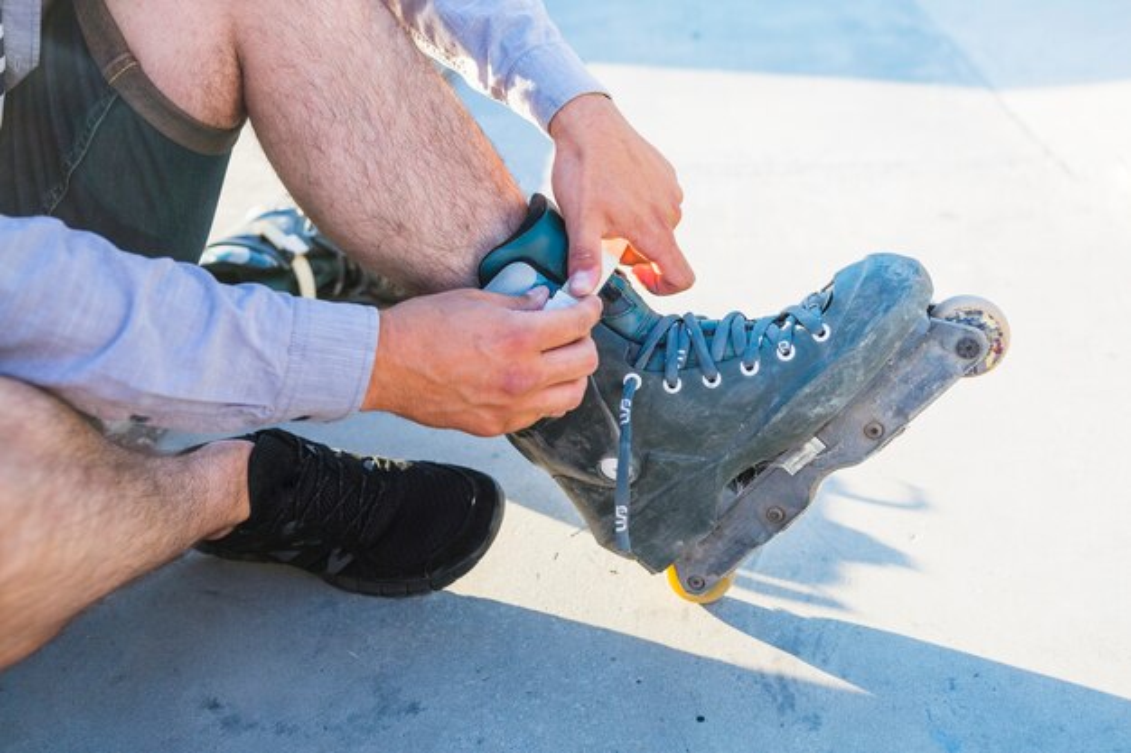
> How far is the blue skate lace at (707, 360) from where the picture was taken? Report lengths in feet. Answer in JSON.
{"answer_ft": 4.2}
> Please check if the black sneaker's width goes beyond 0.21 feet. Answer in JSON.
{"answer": true}
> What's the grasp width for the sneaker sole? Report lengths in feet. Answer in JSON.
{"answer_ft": 0.3}
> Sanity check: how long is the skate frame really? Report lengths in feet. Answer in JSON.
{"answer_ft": 0.9}
